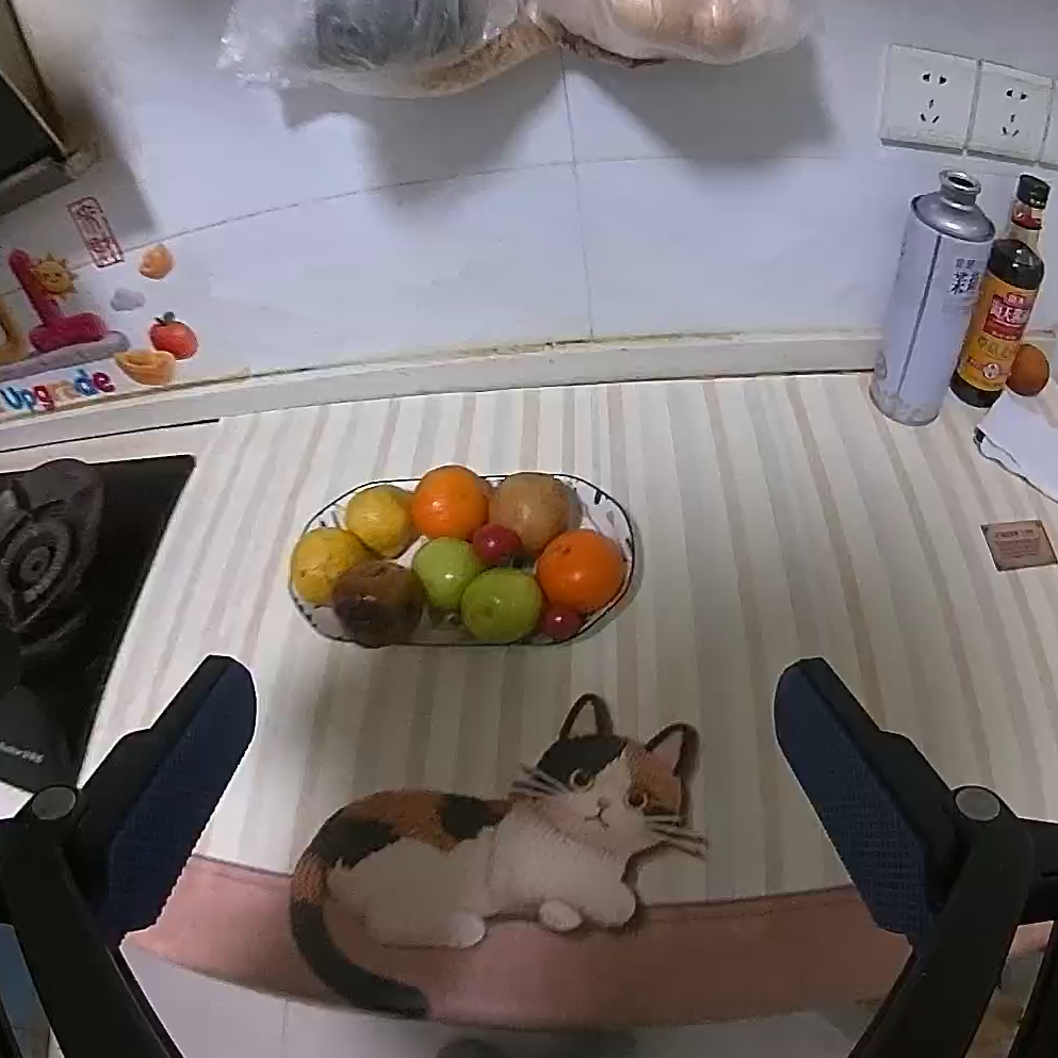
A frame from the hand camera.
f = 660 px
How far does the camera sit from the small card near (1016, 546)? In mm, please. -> 454 mm
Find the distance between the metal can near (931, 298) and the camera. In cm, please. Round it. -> 46 cm
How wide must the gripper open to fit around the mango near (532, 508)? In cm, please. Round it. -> 6 cm
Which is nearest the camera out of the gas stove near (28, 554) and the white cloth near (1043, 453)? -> The white cloth
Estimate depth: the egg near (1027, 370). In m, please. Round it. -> 0.53 m
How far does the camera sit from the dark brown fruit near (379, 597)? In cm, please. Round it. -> 43 cm
